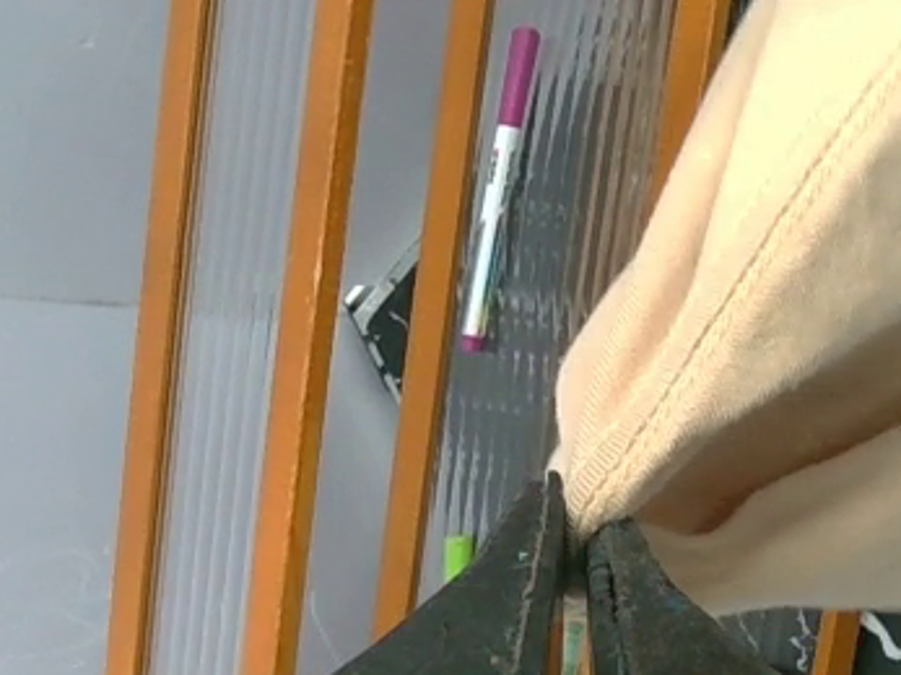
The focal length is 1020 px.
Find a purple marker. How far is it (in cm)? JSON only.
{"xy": [523, 45], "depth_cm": 43.4}
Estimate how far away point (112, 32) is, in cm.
48.7
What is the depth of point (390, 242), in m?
0.70
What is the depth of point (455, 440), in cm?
47.0
